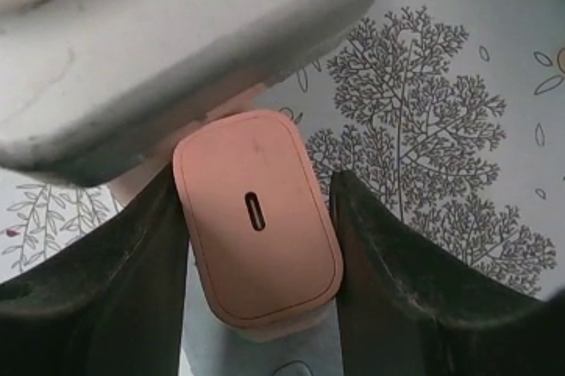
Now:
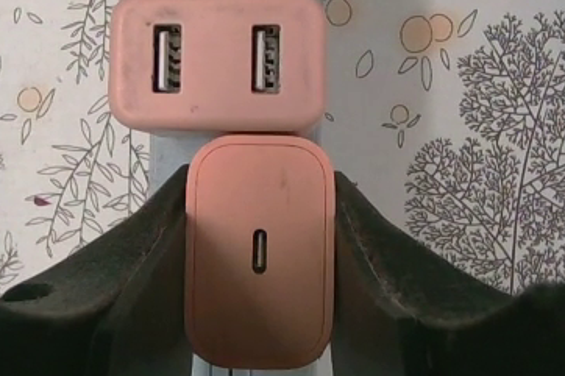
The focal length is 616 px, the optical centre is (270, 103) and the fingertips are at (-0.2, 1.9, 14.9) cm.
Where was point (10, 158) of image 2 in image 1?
out of view
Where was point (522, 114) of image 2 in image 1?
[388, 97]
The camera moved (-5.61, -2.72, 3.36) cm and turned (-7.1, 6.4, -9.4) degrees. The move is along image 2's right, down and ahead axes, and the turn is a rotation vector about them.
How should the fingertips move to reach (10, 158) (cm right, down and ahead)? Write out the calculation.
Same point in image 1: out of view, so can't triangulate
Depth ≈ 18.5 cm
Right of the camera = (x − centre x) × depth / focal length = (10 − 270) × 18.5 / 616 = -7.8 cm
Down from the camera = (y − centre y) × depth / focal length = (158 − 103) × 18.5 / 616 = 1.7 cm
From the fingertips = (right, down, depth) − fingertips = (-7.8, 1.7, 18.5) − (-0.2, 1.9, 14.9) = (-7.6, -0.2, 3.6) cm
Would the fingertips close on that exact spot? no
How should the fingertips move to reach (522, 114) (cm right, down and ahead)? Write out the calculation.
Same point in image 1: (388, 97)
Lens distortion: small
Without the rotation = (388, 97) rotated by (7.1, -6.4, 9.4) degrees = (324, 35)
Disparity in x = 324 − 522 = -198 px
Pixels from centre = 324 − 270 = 54 px
Depth = (focal length × move right − pixels from centre × move ahead) / disparity = (616 × (-5.61) − 54 × 3.36) / (-198) = (-3455.76 − 181.44) / (-198) = -3637.2 / (-198) = 18.4 cm
Right of the camera = (x − centre x) × depth / focal length = (522 − 270) × 18.4 / 616 = 7.5 cm
Down from the camera = (y − centre y) × depth / focal length = (114 − 103) × 18.4 / 616 = 0.3 cm
From the fingertips = (right, down, depth) − fingertips = (7.5, 0.3, 18.4) − (-0.2, 1.9, 14.9) = (7.7, -1.6, 3.5) cm
Would the fingertips close on that exact spot? no
